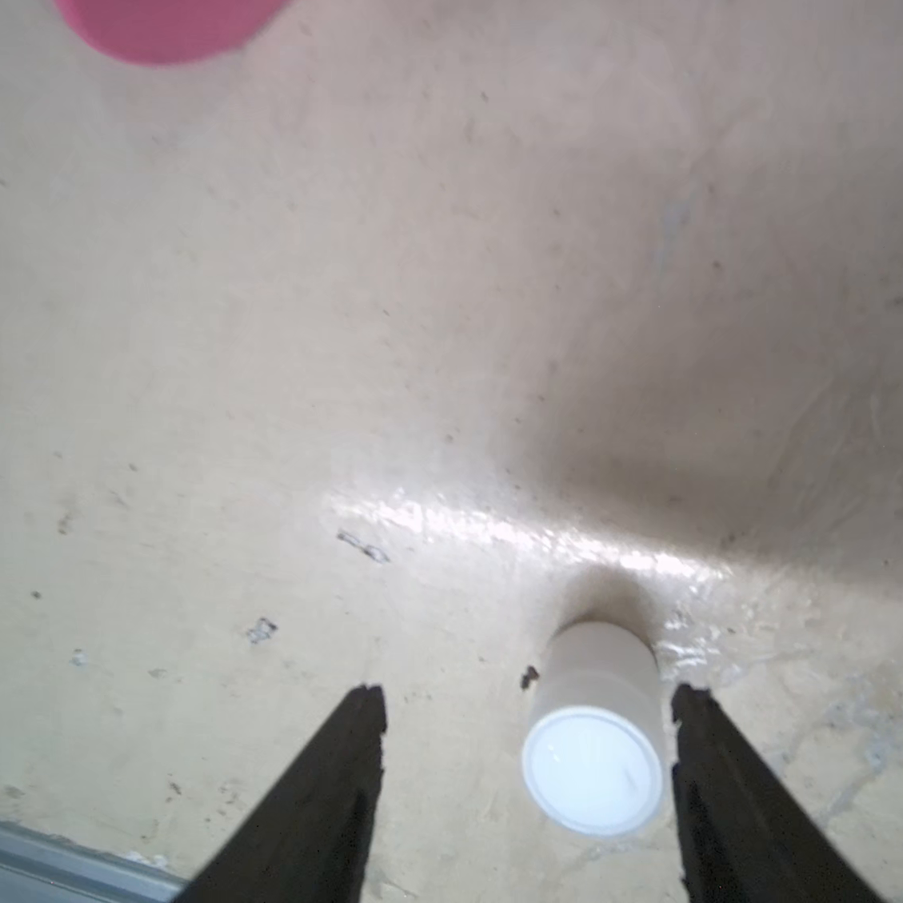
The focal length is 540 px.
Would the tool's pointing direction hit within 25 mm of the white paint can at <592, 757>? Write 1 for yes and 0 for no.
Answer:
0
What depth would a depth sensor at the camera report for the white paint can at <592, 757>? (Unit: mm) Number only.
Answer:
124
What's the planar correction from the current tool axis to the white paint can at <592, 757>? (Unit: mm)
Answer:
right by 14 and down by 33
